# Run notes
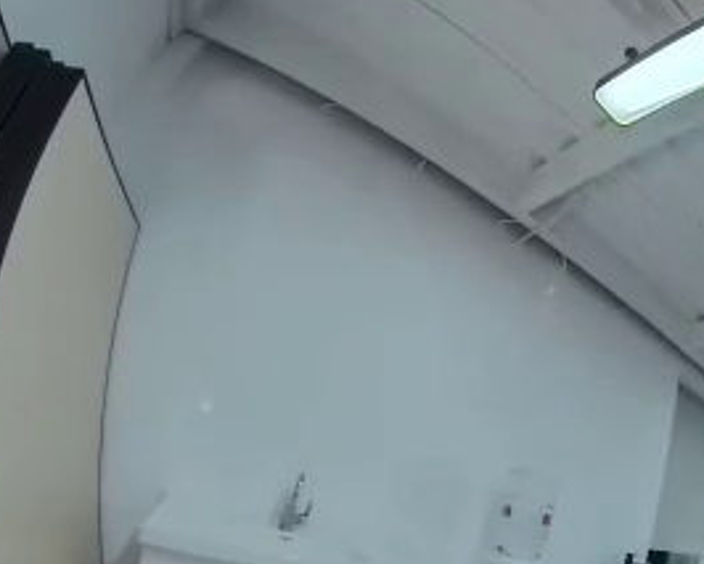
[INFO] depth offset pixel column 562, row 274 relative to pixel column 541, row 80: 0.7 metres.
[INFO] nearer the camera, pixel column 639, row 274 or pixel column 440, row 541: Pixel column 440, row 541.
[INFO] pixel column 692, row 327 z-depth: 2.6 metres.
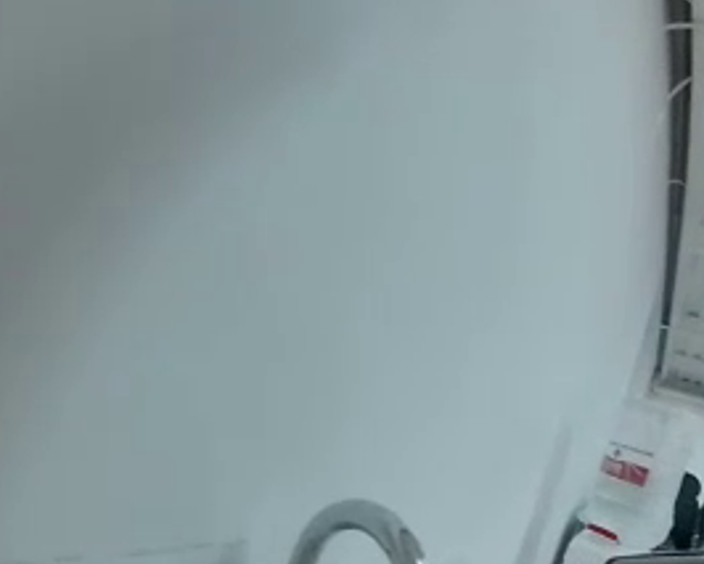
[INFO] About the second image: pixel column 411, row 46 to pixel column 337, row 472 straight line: 0.5 metres.
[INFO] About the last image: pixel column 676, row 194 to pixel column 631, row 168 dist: 1.3 metres.
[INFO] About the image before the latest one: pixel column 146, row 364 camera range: 1.7 metres.
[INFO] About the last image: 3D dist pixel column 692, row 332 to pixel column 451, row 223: 5.2 metres.
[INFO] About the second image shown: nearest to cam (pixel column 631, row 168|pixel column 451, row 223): Pixel column 451, row 223.
